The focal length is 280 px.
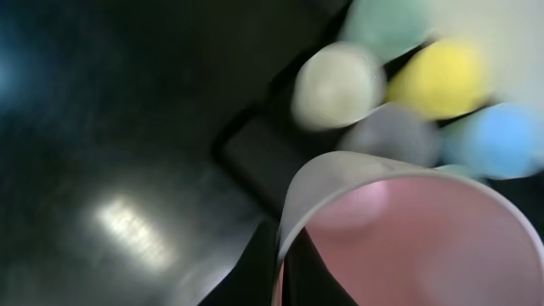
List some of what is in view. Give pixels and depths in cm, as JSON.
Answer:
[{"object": "pink cup", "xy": [408, 247], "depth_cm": 12.3}]

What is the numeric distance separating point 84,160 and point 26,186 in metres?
0.065

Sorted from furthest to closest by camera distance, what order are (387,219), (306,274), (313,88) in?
(313,88) > (387,219) > (306,274)

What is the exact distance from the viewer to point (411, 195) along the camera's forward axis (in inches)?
4.81

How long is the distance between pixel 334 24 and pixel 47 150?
0.395 m

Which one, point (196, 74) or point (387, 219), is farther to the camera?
point (196, 74)

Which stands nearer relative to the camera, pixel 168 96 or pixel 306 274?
pixel 306 274

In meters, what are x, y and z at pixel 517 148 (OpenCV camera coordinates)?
(0.269, -0.006, 0.293)

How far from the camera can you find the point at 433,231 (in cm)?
11.3

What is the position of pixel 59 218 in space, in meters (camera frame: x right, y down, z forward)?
(-0.234, 0.074, 0.308)

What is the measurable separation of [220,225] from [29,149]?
0.235 meters

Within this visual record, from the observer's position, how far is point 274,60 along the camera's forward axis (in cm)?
36.9

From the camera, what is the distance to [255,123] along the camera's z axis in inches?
13.95

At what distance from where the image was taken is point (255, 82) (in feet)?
1.190

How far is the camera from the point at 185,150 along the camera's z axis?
1.118 ft

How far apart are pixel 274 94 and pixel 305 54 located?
0.071 m

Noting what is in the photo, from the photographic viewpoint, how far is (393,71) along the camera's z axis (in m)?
0.335

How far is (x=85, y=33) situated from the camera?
0.337m
